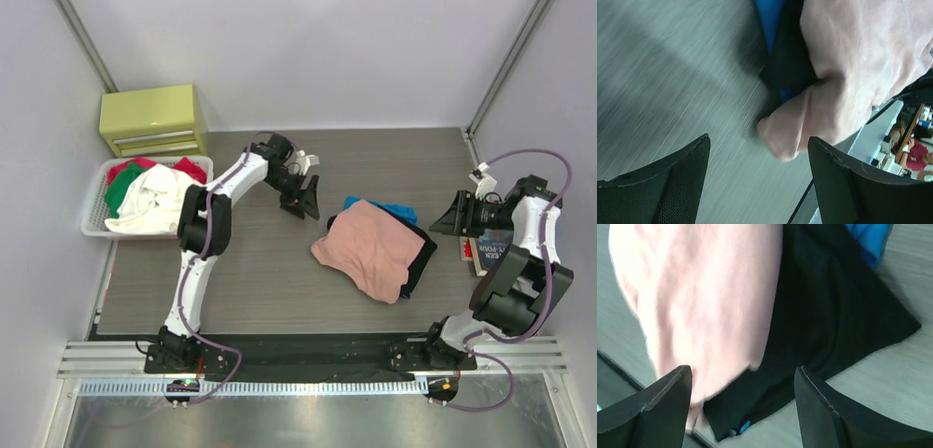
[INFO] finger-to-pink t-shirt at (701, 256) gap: 13.4 centimeters.
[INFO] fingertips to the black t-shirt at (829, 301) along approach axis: 6.7 centimeters.
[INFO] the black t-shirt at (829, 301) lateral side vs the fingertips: Right.
